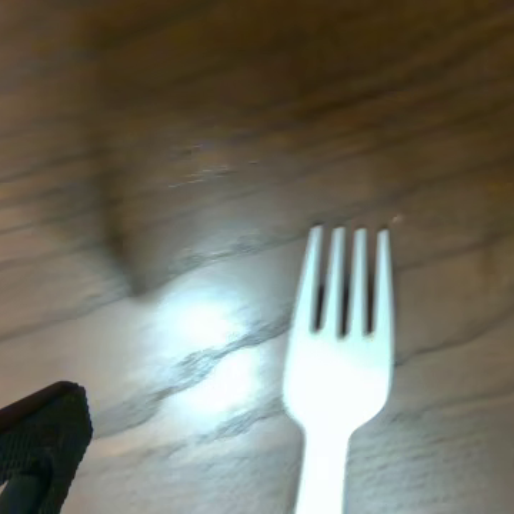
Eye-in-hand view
**Ignoring left-right and up-down, how far ahead of the fingers along the approach axis is the fork at (339, 359)?**
1.1 inches more.

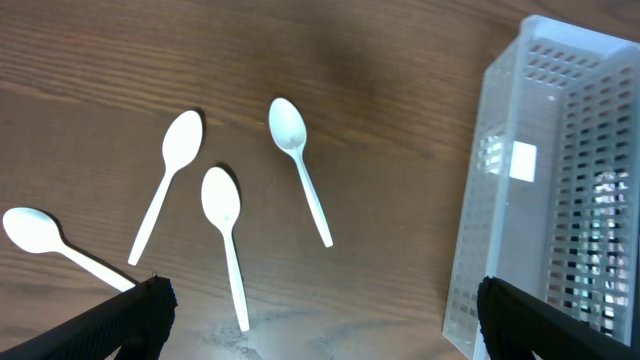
**Ignoring left-right and up-down, how far ahead of the fingers along the approach axis is the white perforated container at (547, 233)?**
9.5 inches more.

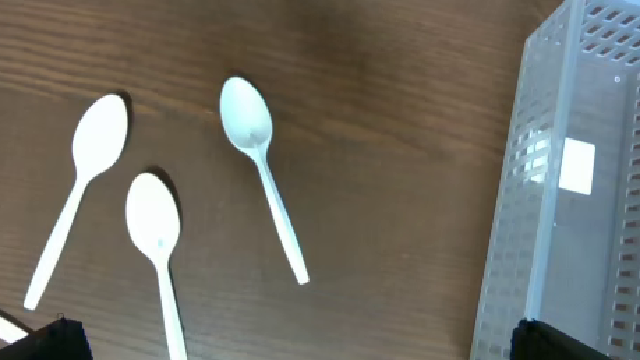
**Ignoring left-right and up-down, how far ahead of the fingers along the approach axis is the white perforated container at (612, 253)?**
9.5 inches more.

